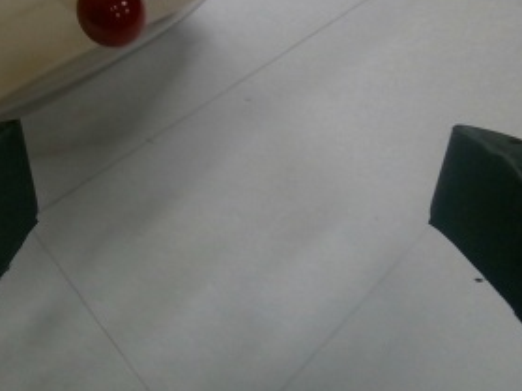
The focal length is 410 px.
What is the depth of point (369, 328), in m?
0.134
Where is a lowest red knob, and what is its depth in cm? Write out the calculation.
Pixel: (111, 10)
Opposite edges: (77, 11), (145, 11)
Size in the image = 145 - 77 = 68 px
Real size ≈ 1.7 cm
Distance from the camera = focal length · real size / size in the image = 410 · 1.7 / 68 = 10.2 cm
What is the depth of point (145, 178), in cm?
14.4
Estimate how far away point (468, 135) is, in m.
0.078
